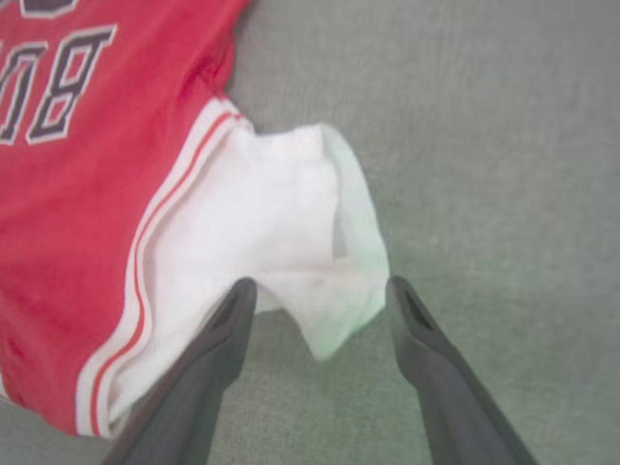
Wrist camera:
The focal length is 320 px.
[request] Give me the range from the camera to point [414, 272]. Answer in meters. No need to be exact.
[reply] 0.15 meters.
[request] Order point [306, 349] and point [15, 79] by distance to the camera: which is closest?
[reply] Point [306, 349].
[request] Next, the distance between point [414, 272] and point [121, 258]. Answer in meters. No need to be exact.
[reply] 0.14 meters.
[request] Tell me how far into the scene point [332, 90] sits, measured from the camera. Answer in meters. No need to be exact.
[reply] 0.16 meters.
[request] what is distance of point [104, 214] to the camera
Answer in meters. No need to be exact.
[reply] 0.15 meters.
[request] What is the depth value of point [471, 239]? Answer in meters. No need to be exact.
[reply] 0.14 meters.
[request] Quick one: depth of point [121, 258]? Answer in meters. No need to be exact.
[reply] 0.15 meters.
